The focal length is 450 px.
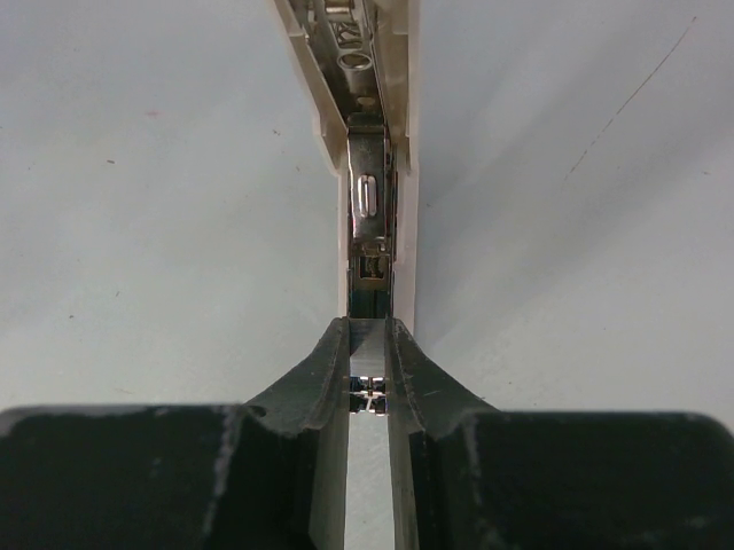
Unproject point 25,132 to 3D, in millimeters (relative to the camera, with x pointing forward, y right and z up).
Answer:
(187, -146, 61)

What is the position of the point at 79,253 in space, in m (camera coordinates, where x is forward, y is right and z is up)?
(0.194, -0.128, 0.011)

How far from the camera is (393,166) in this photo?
0.456 ft

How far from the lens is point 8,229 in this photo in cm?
19.6

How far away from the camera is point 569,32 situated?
0.16 meters

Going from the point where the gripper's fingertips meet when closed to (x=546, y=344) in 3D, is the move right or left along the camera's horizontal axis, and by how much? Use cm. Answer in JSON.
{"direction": "right", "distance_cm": 7.1}

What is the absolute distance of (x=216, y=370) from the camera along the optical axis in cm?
19.7

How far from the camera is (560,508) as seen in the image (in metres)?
0.03

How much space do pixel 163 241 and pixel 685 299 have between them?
20.9cm

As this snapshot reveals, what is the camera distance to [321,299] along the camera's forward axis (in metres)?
0.18

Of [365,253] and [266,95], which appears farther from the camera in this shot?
[266,95]

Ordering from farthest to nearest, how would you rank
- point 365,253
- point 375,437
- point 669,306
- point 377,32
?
point 375,437 → point 669,306 → point 365,253 → point 377,32

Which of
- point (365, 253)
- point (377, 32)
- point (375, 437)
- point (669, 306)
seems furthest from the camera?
point (375, 437)

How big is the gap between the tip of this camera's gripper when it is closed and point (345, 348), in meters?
0.04

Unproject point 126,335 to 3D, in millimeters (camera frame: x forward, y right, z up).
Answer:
(198, -109, -26)

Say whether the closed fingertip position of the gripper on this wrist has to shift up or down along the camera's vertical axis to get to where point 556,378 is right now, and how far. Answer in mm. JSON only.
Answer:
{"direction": "down", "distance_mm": 24}

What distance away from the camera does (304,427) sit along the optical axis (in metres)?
0.06

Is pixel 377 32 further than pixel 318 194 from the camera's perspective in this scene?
No

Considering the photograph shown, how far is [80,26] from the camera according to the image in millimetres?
176

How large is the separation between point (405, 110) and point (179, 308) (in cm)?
13.2

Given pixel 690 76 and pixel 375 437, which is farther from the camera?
pixel 375 437

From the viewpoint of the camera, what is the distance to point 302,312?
0.614ft

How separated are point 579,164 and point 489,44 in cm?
5.5

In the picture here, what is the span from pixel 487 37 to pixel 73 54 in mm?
163

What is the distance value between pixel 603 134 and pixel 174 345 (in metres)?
0.19

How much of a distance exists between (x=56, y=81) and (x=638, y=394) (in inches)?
10.52

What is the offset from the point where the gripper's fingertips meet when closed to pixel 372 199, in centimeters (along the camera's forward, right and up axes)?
(-1.1, 0.1, 4.1)
